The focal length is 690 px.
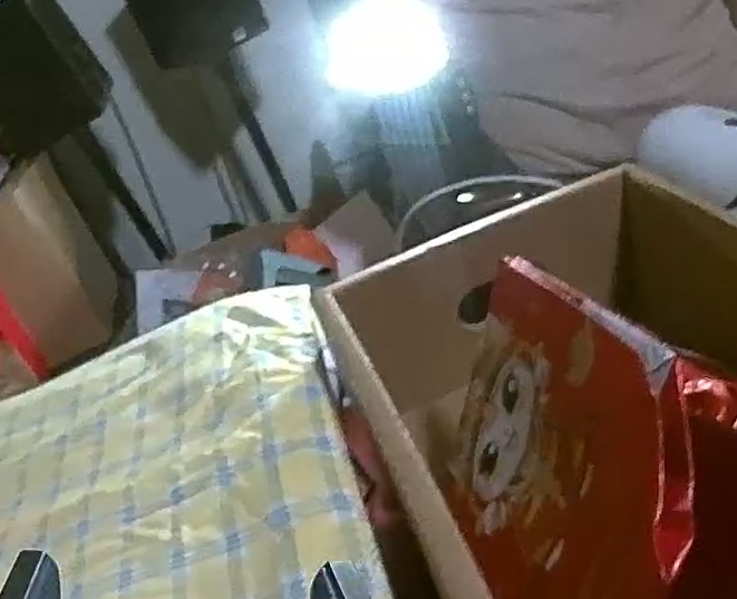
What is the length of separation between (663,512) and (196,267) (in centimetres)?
81.4

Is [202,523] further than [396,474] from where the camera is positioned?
Yes

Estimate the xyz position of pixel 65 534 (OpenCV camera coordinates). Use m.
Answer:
(-0.168, 0.132, 0.343)

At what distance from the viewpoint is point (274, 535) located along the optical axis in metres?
0.301

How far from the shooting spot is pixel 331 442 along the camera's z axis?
1.157 ft

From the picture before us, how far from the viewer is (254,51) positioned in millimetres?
1184

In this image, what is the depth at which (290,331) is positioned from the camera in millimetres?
453

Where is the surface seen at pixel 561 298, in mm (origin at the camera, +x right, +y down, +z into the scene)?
(80, -2, 276)

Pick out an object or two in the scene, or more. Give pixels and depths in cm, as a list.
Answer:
- worktop (201, 455): 36.9 cm

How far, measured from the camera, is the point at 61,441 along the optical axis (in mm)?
419

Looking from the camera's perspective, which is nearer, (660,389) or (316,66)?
(660,389)

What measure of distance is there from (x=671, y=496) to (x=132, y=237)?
117.0 centimetres

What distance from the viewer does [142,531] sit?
0.330m

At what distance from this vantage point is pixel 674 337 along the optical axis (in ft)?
1.478

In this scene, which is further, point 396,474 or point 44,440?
point 44,440

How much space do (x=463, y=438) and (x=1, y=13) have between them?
32.16 inches

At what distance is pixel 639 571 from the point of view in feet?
0.638

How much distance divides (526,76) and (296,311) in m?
0.582
